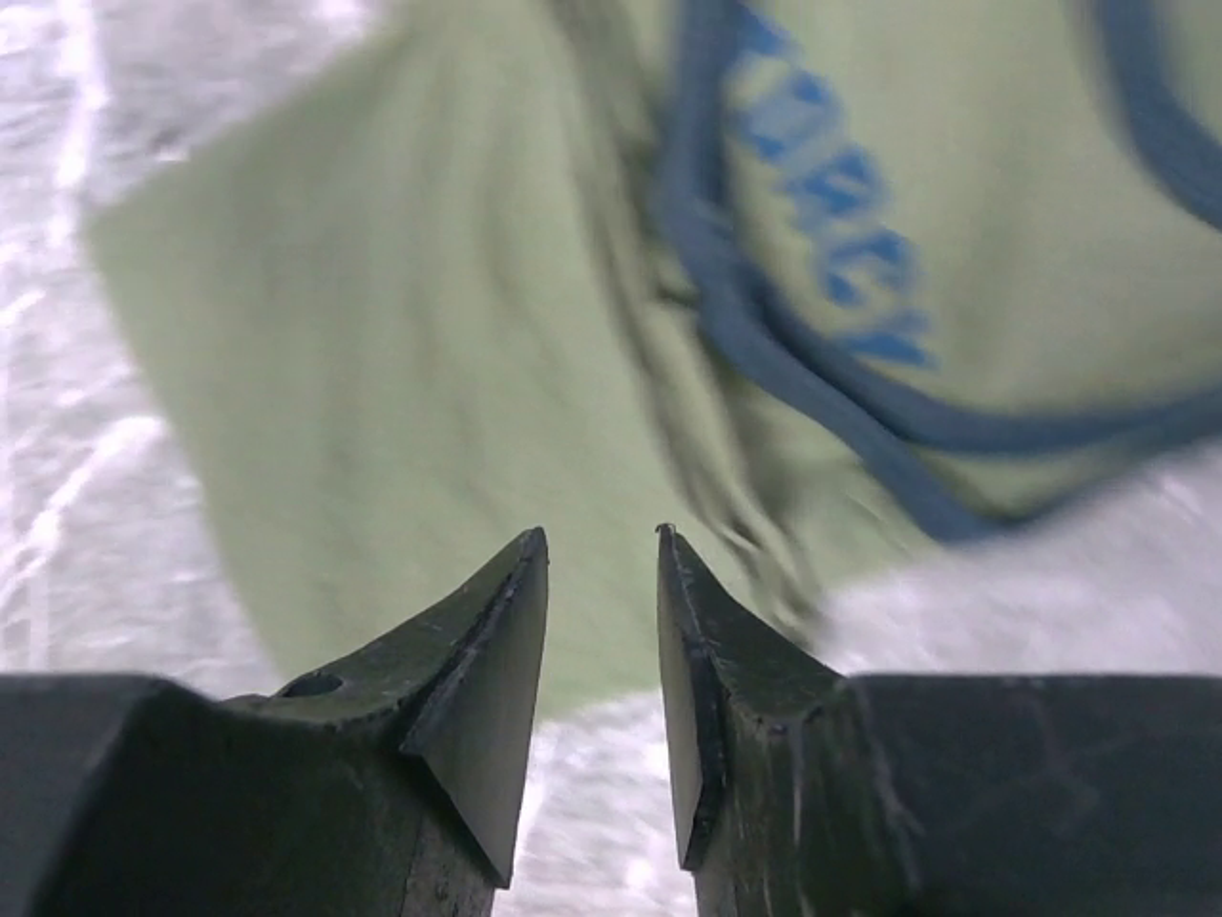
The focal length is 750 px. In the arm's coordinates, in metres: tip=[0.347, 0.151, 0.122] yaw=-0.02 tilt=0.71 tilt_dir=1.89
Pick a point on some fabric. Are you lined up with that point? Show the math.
Fabric: at (816, 285)
Spot straight below the gripper: (706, 443)
Error right in the picture: about 0.034 m
Error up in the picture: about 0.052 m
Picture right, in the arm's axes = (cos(yaw), sin(yaw)) = (cos(-0.02), sin(-0.02)) = (1.000, -0.020)
Picture up, in the arm's axes = (-sin(yaw), cos(yaw)) = (0.020, 1.000)
Move = error right * picture right + error up * picture up = 0.034 * (1.000, -0.020) + 0.052 * (0.020, 1.000) = (0.035, 0.051) m
New position = tip + move = (0.347, 0.151) + (0.035, 0.051) = (0.382, 0.202) m
Length of the move = sqrt(0.035^2 + 0.051^2) = 0.062 m
Lined up (within 0.02 m)? 0.062 >= 0.02, so no
